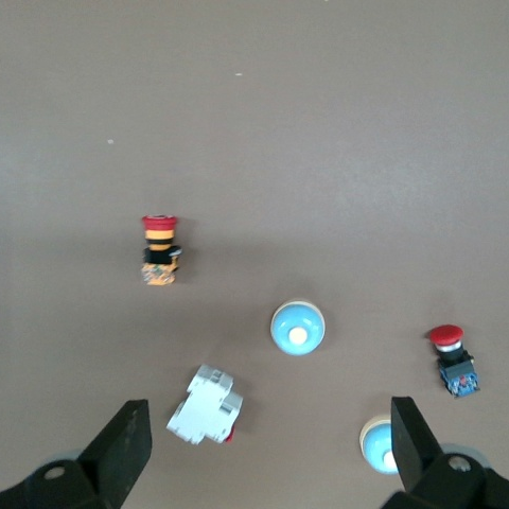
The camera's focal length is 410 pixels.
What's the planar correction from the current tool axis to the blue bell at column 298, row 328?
The alignment correction needed for the blue bell at column 298, row 328 in gripper coordinates is 1.5 centimetres right and 5.5 centimetres down.
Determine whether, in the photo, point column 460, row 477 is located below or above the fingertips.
Point column 460, row 477 appears below the fingertips in the photo.
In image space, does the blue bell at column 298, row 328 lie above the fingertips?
Yes.
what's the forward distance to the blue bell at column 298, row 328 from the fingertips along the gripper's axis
29.0 centimetres.
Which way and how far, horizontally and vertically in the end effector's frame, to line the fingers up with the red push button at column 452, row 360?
The gripper should go 19.3 centimetres right and 9.6 centimetres down.
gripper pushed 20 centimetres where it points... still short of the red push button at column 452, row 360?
Yes
